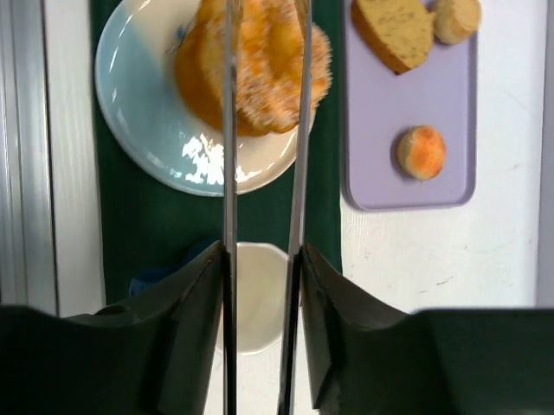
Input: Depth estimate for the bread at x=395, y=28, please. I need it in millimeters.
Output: It's 396 mm away.
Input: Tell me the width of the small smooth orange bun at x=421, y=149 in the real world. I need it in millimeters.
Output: 63 mm wide.
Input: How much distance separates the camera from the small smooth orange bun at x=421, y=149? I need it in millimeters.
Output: Roughly 408 mm from the viewpoint.
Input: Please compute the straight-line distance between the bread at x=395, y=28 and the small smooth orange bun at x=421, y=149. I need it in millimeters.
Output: roughly 146 mm
